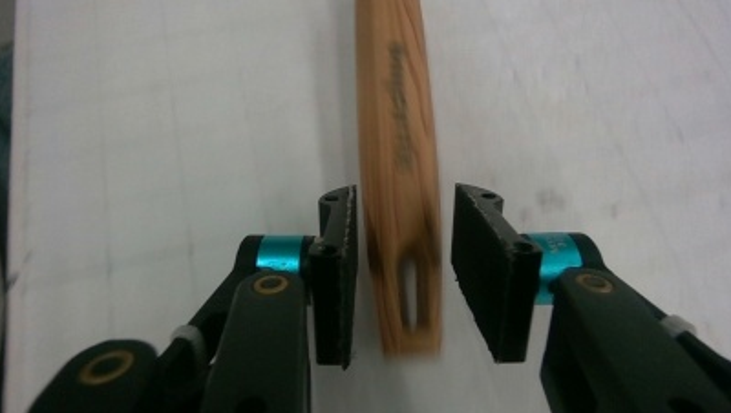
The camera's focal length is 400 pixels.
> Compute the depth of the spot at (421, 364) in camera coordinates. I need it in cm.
About 11.0 cm.
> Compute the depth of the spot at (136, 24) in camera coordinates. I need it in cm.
About 14.3 cm.
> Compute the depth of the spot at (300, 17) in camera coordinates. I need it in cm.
About 14.6 cm.
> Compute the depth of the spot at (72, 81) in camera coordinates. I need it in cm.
About 13.4 cm.
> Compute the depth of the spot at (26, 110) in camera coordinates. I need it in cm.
About 13.0 cm.
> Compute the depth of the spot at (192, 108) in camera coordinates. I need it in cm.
About 13.3 cm.
